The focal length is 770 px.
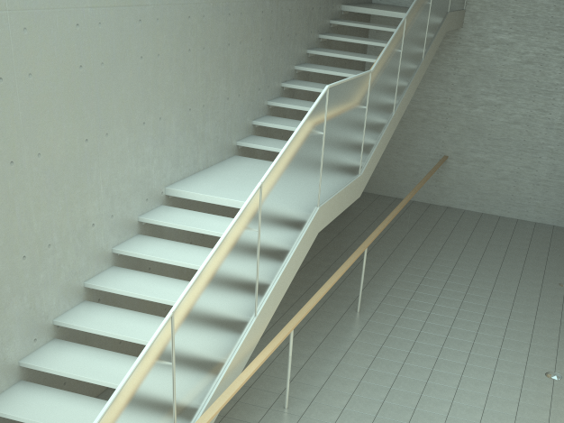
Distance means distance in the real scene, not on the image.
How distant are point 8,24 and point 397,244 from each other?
768 centimetres

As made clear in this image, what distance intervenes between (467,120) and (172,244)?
8.42 metres

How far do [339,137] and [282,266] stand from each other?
1673 millimetres

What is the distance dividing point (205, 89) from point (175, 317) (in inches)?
167

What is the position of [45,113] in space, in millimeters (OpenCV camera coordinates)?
(-1679, -636, 6166)

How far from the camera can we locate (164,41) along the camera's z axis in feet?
25.6

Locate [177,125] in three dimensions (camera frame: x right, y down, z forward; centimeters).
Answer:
(-100, -75, 818)

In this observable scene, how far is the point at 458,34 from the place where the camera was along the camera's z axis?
14256 mm

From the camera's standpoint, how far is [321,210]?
25.1 ft

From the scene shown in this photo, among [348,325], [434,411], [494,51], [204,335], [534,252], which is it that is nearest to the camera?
[204,335]

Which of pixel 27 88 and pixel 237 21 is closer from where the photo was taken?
pixel 27 88

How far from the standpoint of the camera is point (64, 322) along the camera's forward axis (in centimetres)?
635

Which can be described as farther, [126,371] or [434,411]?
[434,411]

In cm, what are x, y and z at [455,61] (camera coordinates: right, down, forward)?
(293, -238, 1435)

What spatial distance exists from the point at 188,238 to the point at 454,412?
3.41 meters

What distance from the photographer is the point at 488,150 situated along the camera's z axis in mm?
14422

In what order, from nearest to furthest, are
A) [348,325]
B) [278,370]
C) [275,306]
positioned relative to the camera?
[275,306] → [278,370] → [348,325]

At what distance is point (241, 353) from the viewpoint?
19.9 ft

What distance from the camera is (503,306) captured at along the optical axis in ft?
33.4

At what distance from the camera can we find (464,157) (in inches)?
575

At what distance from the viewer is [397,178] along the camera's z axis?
15081mm

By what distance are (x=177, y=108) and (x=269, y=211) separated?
2.23 metres

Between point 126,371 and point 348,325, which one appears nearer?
point 126,371
